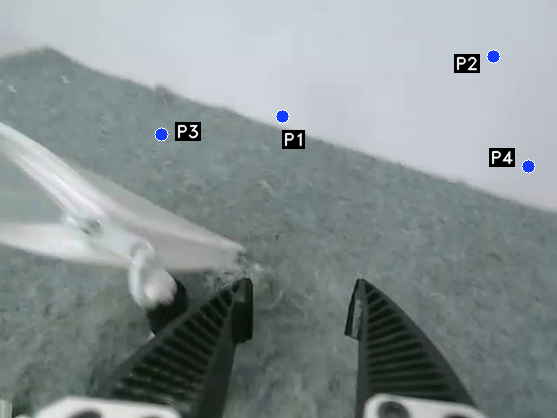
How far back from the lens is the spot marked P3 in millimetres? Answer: about 435 mm
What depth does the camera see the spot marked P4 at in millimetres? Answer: about 366 mm
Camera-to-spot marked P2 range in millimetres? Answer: about 327 mm
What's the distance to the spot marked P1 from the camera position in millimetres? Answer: about 458 mm
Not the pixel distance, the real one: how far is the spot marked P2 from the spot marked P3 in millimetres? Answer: about 332 mm
